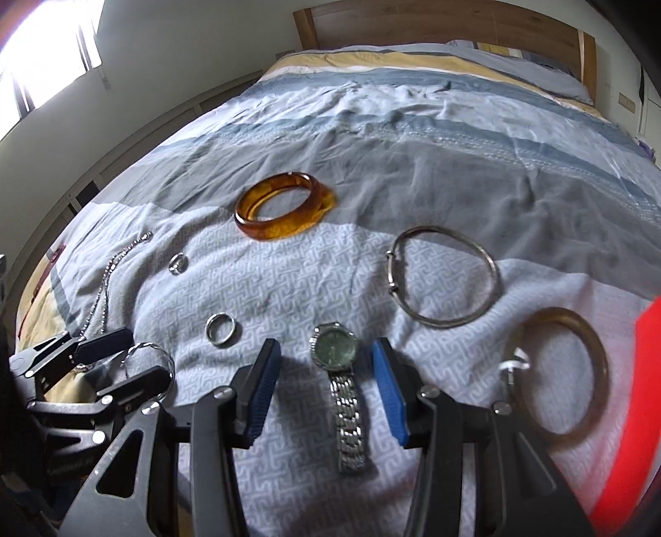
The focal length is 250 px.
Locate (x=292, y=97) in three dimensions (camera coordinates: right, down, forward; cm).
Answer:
(-9.0, -47.0, 53.7)

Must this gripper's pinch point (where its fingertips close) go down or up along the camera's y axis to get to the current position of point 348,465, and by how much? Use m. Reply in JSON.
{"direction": "down", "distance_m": 0.039}

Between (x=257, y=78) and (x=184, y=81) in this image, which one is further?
(x=257, y=78)

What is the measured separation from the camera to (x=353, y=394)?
102 millimetres

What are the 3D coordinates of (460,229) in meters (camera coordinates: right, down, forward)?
(0.089, -0.032, 0.150)

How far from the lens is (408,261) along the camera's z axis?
14.2 centimetres

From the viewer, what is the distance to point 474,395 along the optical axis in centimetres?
8.9

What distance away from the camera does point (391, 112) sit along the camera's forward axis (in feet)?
1.02

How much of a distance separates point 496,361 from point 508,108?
53.1 centimetres

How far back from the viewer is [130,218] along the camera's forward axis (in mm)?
278

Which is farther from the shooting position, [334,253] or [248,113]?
[248,113]

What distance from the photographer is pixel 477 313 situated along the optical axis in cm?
11.4

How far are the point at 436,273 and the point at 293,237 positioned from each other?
0.10m

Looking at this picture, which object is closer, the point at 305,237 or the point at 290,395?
the point at 290,395

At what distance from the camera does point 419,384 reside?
81mm

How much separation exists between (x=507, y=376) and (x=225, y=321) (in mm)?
153

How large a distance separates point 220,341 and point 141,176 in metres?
0.51

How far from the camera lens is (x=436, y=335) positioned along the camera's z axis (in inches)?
4.40

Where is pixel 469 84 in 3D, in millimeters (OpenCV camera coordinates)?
(410, -554, 479)

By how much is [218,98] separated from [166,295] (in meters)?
1.74

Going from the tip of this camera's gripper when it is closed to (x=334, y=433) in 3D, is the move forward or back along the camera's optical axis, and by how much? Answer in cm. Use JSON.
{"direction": "back", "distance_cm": 3.7}

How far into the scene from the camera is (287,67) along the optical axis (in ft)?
2.89

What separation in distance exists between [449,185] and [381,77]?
0.68m

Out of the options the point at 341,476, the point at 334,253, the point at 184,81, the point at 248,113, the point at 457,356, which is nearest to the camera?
the point at 341,476

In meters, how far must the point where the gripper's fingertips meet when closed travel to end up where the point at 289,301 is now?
0.03

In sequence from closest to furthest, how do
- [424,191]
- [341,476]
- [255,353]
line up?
1. [341,476]
2. [255,353]
3. [424,191]

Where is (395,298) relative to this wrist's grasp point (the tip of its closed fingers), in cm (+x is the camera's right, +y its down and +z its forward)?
(3.5, -2.6, 0.0)
